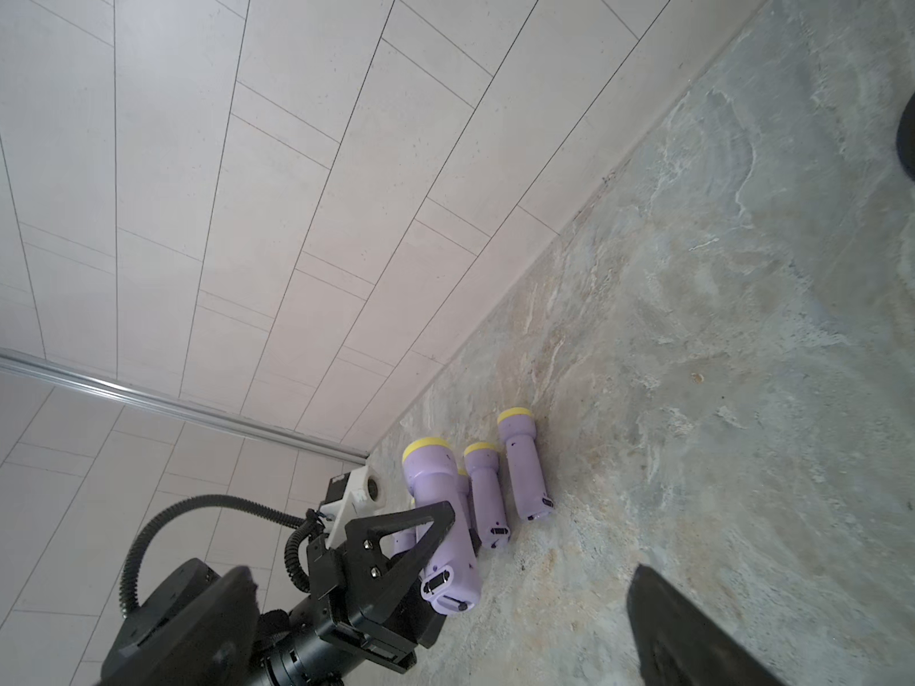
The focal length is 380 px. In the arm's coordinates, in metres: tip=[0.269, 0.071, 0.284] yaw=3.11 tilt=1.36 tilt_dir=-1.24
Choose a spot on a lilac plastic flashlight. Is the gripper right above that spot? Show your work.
Lilac plastic flashlight: at (516, 420)
Going straight down, the gripper lands at: (883, 657)
Offset right in the image ≈ -0.211 m
Offset up in the image ≈ 0.235 m
Image right, in the arm's axes = (cos(yaw), sin(yaw)) = (cos(3.11), sin(3.11)) = (-1.000, 0.032)
Image up, in the arm's axes = (-sin(yaw), cos(yaw)) = (-0.032, -1.000)
Move = offset right × image right + offset up × image up = -0.211 × (-1.000, 0.032) + 0.235 × (-0.032, -1.000) = (0.203, -0.242) m
New position = tip + move = (0.269, 0.071) + (0.203, -0.242) = (0.472, -0.171) m
Distance to move = √(0.203² + (-0.242)²) = 0.316 m
Lined up (within 0.02 m)? 0.316 ≥ 0.02, so no
